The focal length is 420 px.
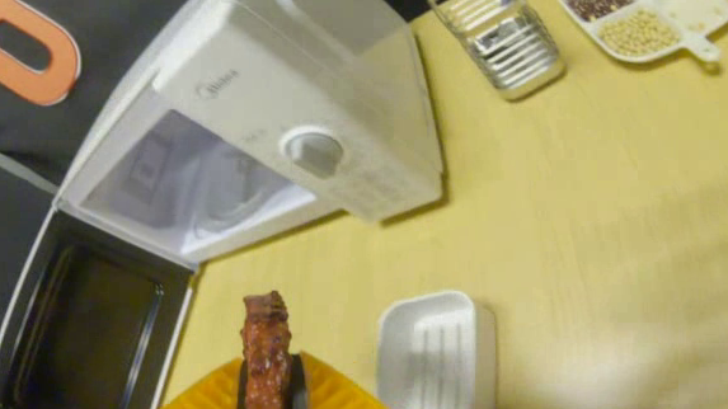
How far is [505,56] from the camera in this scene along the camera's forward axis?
1.102ft

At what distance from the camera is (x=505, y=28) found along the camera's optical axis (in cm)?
32.3

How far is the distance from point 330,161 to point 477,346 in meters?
0.170

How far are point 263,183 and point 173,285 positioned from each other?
206 millimetres

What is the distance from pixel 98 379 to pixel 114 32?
27.21 inches

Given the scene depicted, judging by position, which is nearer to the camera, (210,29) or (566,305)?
(210,29)

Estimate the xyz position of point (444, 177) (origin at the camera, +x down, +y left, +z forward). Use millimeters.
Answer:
(-28, -76, 375)

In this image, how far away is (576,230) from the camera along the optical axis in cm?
27.0

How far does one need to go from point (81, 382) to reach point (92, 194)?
28.0 cm

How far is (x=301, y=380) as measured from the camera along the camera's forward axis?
0.115m

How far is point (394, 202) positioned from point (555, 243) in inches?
5.47

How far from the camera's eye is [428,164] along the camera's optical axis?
0.319 m

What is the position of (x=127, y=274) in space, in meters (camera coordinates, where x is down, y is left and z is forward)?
(0.108, 0.302, 0.459)

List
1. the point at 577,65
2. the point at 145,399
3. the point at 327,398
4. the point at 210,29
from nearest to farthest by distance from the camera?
the point at 327,398 → the point at 210,29 → the point at 577,65 → the point at 145,399

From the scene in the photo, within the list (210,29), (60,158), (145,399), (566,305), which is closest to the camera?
(210,29)

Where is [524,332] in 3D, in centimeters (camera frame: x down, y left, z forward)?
(9.7, -11.6, 25.6)

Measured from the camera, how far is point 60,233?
1.302ft

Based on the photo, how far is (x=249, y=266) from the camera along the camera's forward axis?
0.487 metres

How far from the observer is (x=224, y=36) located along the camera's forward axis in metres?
0.198

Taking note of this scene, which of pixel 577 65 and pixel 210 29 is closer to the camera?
pixel 210 29

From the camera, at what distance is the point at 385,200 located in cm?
33.8

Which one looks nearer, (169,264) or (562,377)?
(562,377)

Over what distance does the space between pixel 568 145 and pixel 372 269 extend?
213 millimetres
